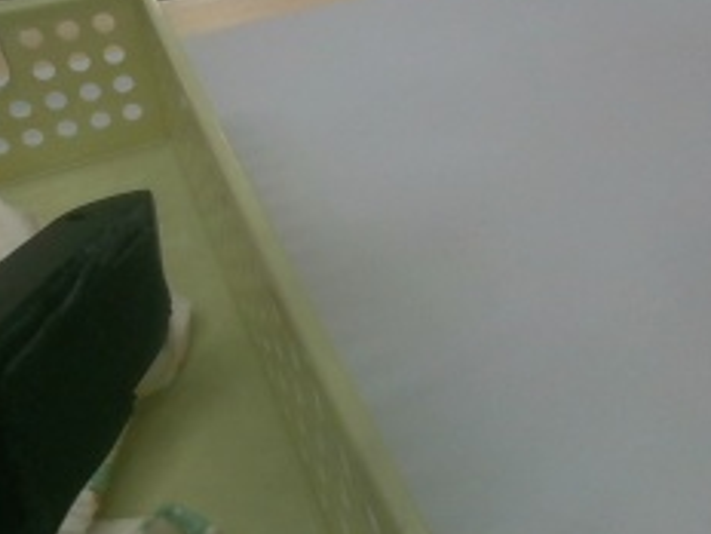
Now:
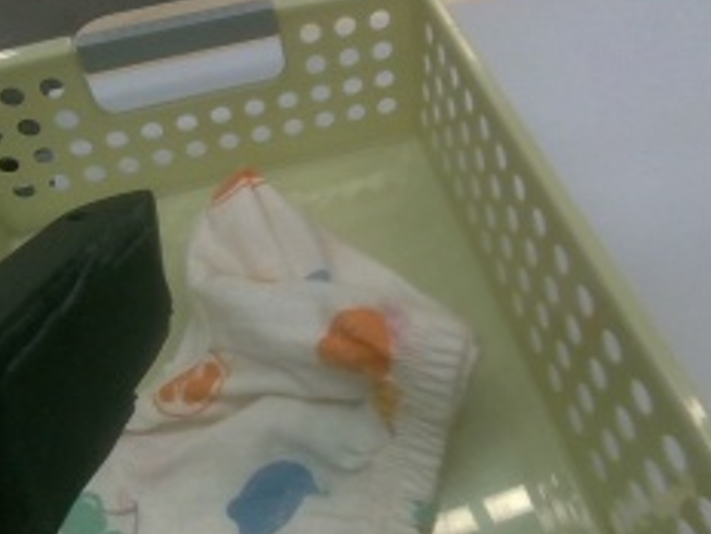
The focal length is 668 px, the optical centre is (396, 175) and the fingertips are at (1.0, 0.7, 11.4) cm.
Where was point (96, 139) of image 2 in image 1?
out of view
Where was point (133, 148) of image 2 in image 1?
out of view
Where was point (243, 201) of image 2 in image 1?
out of view
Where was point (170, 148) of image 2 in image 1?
out of view
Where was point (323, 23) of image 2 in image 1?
[43, 27]
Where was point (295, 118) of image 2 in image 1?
[33, 128]
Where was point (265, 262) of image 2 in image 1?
out of view
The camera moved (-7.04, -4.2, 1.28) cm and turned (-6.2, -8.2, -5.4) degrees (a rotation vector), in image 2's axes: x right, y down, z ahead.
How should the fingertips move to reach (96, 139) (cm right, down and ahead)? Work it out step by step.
In image 1: out of view, so can't triangulate
Depth by eye ≈ 27.6 cm
Right of the camera = (x - centre x) * depth / focal length = (96 - 396) * 27.6 / 668 = -12.4 cm
Down from the camera = (y - centre y) * depth / focal length = (139 - 175) * 27.6 / 668 = -1.5 cm
Offset = (right, down, depth) - fingertips = (-12.4, -1.5, 27.6) - (1.0, 0.7, 11.4) = (-13.4, -2.2, 16.2) cm
Between the fingers? no
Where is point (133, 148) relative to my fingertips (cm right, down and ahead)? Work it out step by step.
In image 1: out of view, so can't triangulate
Depth by eye ≈ 28.5 cm
Right of the camera = (x - centre x) * depth / focal length = (133 - 396) * 28.5 / 668 = -11.2 cm
Down from the camera = (y - centre y) * depth / focal length = (148 - 175) * 28.5 / 668 = -1.2 cm
Offset = (right, down, depth) - fingertips = (-11.2, -1.2, 28.5) - (1.0, 0.7, 11.4) = (-12.2, -1.9, 17.1) cm
Between the fingers? no
